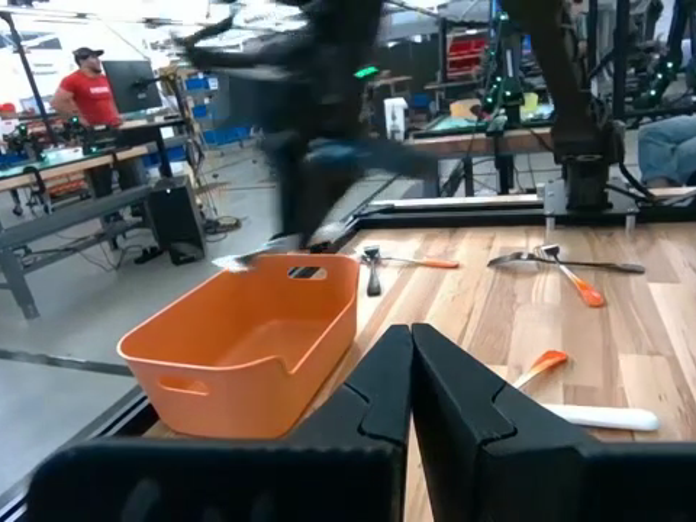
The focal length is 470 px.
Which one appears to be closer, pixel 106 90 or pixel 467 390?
pixel 467 390

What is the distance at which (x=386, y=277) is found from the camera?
2.012ft

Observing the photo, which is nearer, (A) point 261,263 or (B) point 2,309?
(A) point 261,263

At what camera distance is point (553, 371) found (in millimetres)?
377

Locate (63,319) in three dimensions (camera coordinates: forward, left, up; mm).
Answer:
(2910, 1723, -356)

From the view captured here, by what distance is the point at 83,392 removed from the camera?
2.08m

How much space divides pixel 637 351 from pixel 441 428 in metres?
0.38

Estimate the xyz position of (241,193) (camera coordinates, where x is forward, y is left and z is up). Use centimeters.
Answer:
(508.0, 113.1, 71.9)

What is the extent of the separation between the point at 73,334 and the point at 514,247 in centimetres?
273.4

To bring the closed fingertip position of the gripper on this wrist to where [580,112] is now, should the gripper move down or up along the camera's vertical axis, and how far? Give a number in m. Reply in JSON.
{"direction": "up", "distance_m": 0.214}

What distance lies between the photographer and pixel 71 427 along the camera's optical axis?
1845mm

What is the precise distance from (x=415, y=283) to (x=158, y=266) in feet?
11.03

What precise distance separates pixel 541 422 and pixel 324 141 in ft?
0.95

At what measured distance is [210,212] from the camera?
4.37m

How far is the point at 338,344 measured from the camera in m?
0.42

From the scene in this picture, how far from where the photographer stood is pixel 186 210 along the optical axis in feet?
11.70

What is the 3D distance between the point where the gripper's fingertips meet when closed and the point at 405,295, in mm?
453

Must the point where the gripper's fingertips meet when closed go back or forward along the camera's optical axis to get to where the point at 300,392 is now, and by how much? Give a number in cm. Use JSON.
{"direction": "forward", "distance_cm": 25.2}

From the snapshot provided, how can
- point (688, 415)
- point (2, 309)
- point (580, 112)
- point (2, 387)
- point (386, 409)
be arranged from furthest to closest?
point (2, 309) > point (2, 387) > point (580, 112) > point (688, 415) > point (386, 409)

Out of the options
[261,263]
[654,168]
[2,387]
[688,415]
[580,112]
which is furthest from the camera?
[2,387]

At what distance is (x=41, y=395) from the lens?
2122 millimetres

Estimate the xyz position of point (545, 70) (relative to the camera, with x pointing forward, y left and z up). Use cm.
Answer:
(56.5, -24.4, 23.5)

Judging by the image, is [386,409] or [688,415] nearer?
[386,409]

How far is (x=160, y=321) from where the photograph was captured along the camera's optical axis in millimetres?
406

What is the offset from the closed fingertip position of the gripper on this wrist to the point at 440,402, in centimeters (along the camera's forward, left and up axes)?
(-3.2, 0.0, -0.3)

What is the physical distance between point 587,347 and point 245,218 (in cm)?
413.4

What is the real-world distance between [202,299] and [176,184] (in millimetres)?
3313
